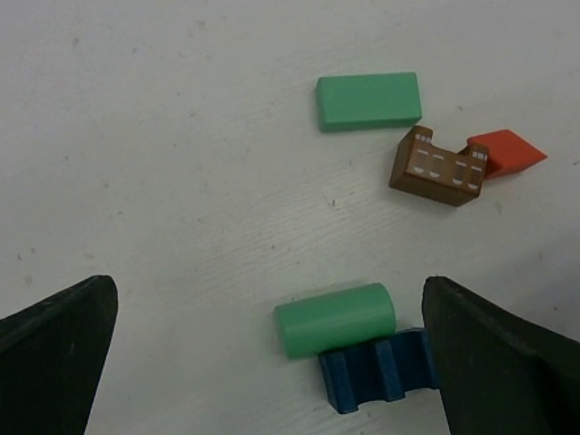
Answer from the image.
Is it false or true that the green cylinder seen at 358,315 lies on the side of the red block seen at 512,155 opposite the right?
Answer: true
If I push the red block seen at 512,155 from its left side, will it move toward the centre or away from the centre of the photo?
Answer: away from the centre
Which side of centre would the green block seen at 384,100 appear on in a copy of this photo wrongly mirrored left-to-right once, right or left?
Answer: left
